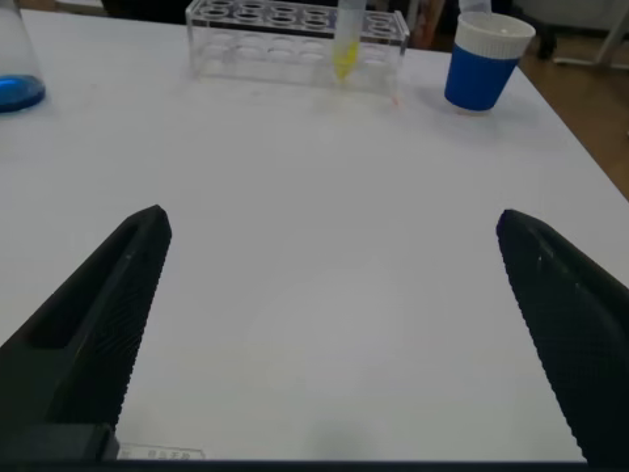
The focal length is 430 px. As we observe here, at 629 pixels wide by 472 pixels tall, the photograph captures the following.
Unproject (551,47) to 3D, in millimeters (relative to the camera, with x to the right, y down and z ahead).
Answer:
(1485, -1181, 2707)

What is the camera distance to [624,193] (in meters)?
1.73

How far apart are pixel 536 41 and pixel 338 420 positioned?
347.9 centimetres

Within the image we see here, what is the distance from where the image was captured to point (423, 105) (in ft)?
1.63

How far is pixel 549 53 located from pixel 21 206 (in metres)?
3.17

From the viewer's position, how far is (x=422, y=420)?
22.7 centimetres

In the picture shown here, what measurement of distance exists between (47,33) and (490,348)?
0.64 meters

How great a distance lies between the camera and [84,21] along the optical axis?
0.59 metres

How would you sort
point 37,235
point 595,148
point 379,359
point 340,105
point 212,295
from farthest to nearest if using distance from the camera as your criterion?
1. point 595,148
2. point 340,105
3. point 37,235
4. point 212,295
5. point 379,359

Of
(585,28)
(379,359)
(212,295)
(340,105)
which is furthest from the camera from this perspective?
(585,28)

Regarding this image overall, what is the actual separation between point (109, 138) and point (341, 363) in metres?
0.30

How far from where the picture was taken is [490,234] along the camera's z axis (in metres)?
0.34

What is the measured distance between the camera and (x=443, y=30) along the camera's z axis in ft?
9.54

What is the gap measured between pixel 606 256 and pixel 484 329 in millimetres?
143

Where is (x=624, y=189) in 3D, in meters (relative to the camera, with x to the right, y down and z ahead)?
(1.256, -0.188, 1.749)

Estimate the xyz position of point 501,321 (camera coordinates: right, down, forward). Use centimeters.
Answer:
(12.2, 5.6, 28.1)

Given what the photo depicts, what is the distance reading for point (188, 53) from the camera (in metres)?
0.54

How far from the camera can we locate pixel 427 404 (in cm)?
23.4

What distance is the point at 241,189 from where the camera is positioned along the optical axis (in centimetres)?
35.3

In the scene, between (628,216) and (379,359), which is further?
(628,216)

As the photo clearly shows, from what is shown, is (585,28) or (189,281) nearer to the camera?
(189,281)

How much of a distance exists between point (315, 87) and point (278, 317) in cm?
33.0

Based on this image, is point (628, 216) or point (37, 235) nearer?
point (37, 235)
